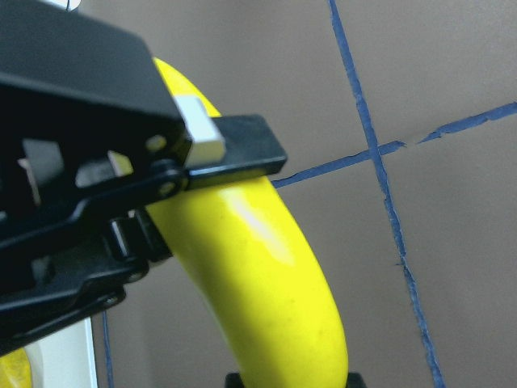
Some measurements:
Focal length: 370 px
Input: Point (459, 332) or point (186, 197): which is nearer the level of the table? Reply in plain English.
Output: Point (459, 332) is lower.
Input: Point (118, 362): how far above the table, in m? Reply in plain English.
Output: It's 0.000m up.
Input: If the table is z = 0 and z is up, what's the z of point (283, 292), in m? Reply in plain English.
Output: Its height is 0.277m.
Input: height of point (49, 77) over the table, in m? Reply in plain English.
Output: It's 0.334m up.
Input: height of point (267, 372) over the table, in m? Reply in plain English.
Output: It's 0.272m up.
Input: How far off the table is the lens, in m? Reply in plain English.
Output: It's 0.376m up.
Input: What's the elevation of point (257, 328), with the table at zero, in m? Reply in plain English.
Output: Its height is 0.278m.
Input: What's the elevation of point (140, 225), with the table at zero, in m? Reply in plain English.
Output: Its height is 0.279m.
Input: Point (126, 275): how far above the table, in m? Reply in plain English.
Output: Its height is 0.283m.
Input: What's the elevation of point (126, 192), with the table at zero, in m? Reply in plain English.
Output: It's 0.305m up.
